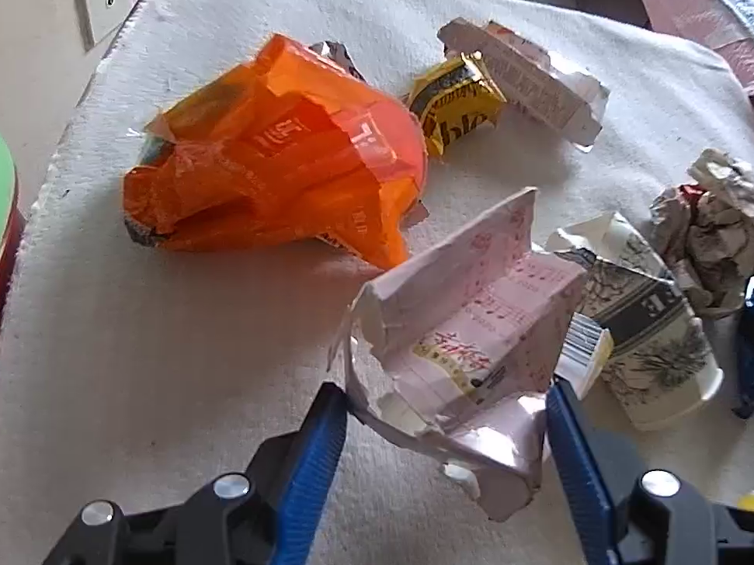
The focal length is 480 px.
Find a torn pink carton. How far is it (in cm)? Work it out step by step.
Position in the image: (467, 345)
Opposite edges: (415, 256), (541, 464)
Span in pixels = √((541 - 415)² + (464 - 256)²) = 243 px
True span ≈ 5.8 cm
Distance from the camera = focal length · true span / span in pixels = 480 · 5.8 / 243 = 11.5 cm
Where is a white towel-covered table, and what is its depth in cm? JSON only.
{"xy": [203, 345], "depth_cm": 16.3}
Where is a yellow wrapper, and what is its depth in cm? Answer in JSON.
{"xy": [455, 108], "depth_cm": 22.1}
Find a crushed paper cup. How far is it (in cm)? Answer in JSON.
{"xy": [652, 329], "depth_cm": 17.0}
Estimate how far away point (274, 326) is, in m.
0.175
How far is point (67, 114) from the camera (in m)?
0.425
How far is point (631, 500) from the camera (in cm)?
7.3
